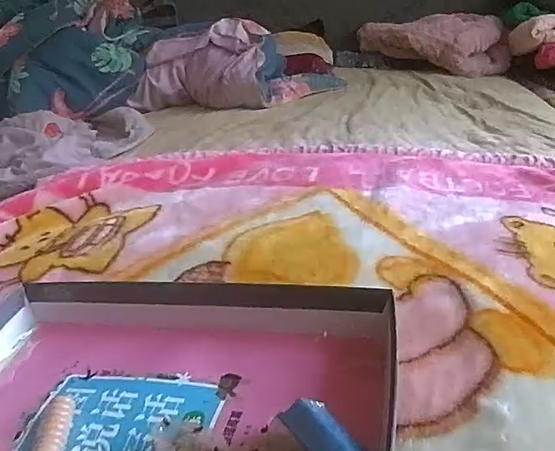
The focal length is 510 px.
- Depth reading at the clothes-strewn bed at pixel <352, 118>?
- ~102.3 cm
- I want to know how far pixel <217, 11> is from the camera.
- ~193.3 cm
- Checking: how far is pixel <213, 96> from my camera right now?
- ~124.6 cm
- So how far is pixel <291, 171> from the clothes-strewn bed at pixel <352, 118>?
- ~39.7 cm
